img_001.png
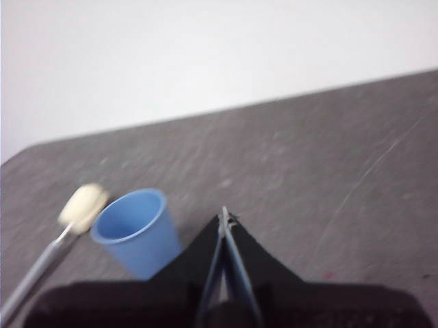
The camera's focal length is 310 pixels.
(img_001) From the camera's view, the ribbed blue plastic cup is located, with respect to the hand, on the left.
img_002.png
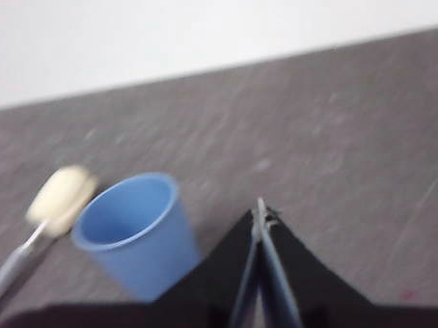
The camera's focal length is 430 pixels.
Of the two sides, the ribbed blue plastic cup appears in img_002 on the left.
